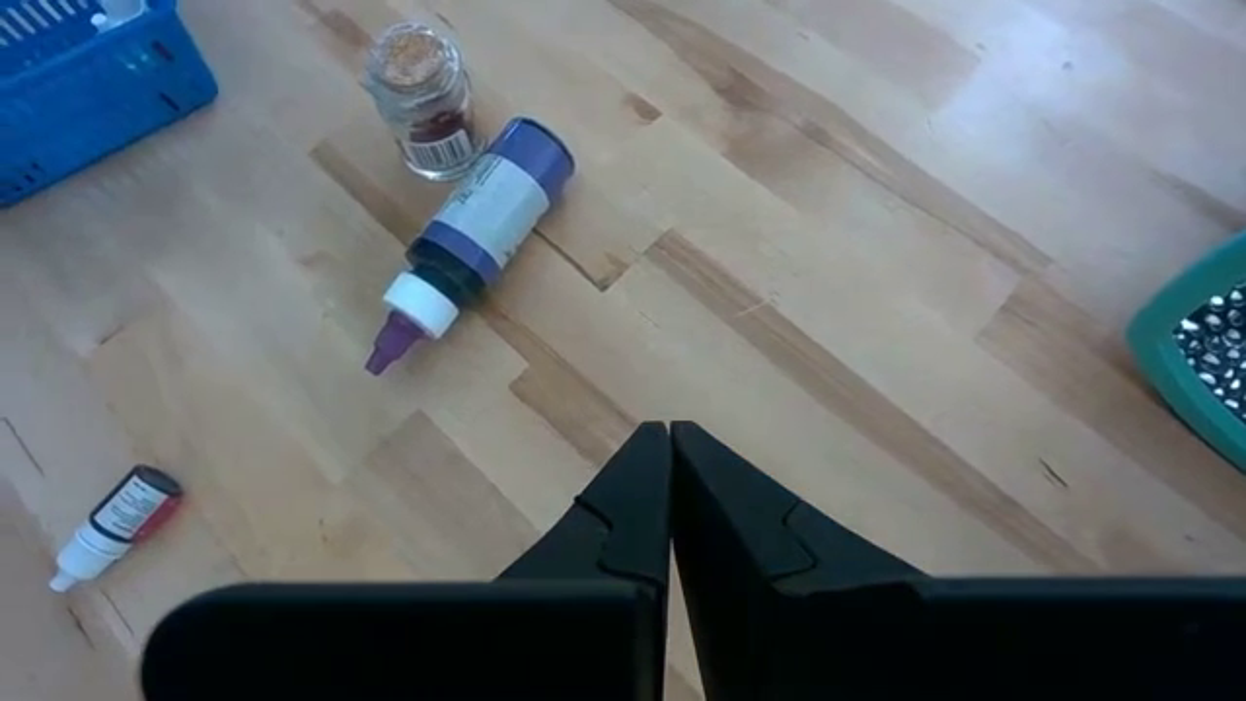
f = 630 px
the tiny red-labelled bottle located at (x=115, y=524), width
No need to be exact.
2 centimetres
